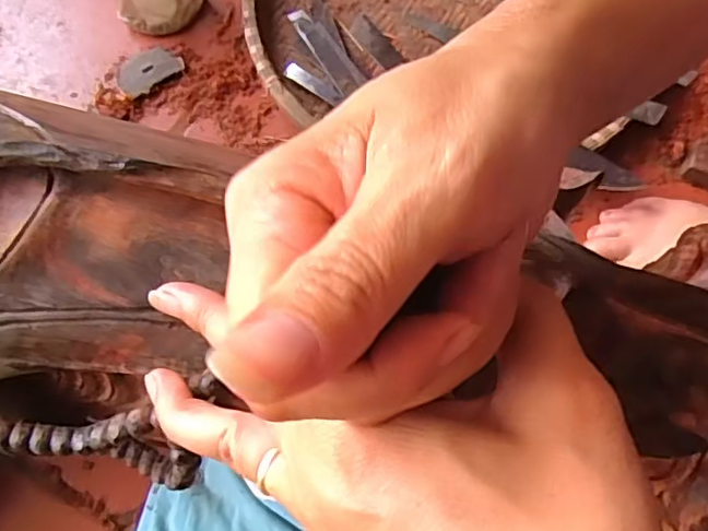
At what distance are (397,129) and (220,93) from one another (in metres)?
0.435

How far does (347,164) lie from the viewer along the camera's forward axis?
0.429 feet

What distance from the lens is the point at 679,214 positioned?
456mm

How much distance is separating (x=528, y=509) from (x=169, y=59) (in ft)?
1.643

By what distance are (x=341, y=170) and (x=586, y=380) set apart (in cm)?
7.5

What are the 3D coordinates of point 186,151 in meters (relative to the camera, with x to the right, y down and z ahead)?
(-0.065, -0.044, 0.250)

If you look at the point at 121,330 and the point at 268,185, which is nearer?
the point at 268,185

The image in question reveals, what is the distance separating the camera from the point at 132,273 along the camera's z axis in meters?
0.222

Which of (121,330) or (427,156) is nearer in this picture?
(427,156)

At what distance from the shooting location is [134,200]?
0.751 ft

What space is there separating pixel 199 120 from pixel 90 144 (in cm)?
29.2

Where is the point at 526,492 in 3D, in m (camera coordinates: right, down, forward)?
(0.035, 0.047, 0.133)

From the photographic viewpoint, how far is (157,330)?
222 mm

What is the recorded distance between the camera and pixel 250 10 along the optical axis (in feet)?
1.716

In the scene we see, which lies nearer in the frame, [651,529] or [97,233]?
[651,529]

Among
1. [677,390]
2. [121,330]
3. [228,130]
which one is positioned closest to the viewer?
[677,390]

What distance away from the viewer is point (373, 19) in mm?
554

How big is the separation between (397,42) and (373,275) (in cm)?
47.3

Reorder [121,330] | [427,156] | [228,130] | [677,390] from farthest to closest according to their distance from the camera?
[228,130] > [121,330] > [677,390] > [427,156]

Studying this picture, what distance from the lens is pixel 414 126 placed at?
0.124m

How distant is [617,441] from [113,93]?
1.647 feet

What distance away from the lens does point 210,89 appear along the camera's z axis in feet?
1.731

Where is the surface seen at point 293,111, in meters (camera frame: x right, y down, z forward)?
(-0.046, -0.116, 0.490)
